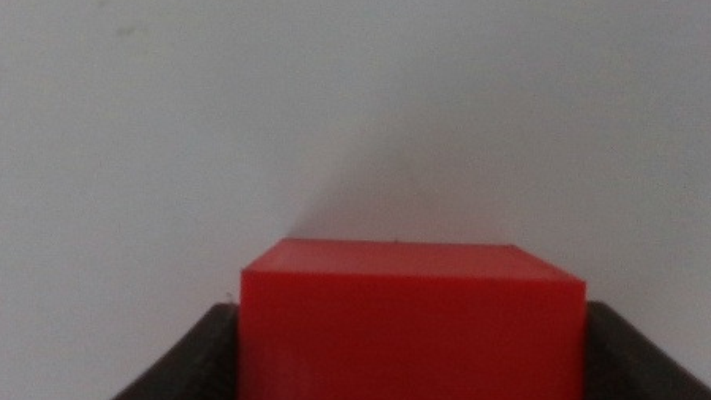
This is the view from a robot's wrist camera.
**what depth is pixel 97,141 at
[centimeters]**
Pixel 97,141 sits about 15.4 cm away.

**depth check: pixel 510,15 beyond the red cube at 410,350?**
yes

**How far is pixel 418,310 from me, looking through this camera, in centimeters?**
I'd estimate 10.3 cm.

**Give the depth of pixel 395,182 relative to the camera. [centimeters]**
Somewhere near 15.2 cm.

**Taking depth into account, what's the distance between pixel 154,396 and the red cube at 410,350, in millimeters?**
approx 36 mm

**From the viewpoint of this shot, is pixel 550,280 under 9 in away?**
yes

